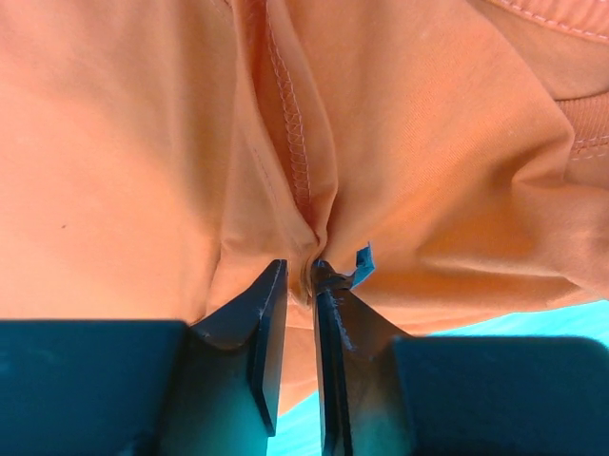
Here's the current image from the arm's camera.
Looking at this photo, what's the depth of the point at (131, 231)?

Roughly 17.8 cm from the viewpoint.

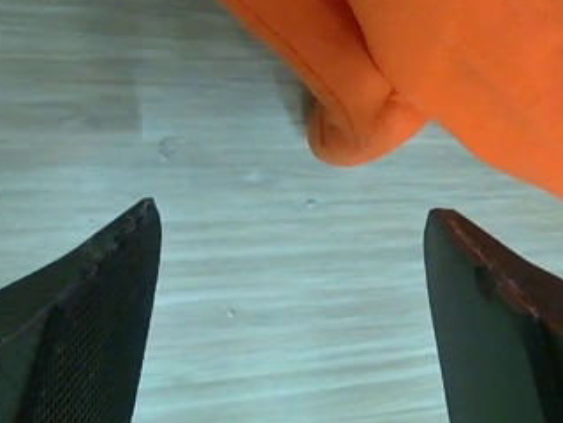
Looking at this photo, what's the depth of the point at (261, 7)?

Roughly 14.5 cm from the viewpoint.

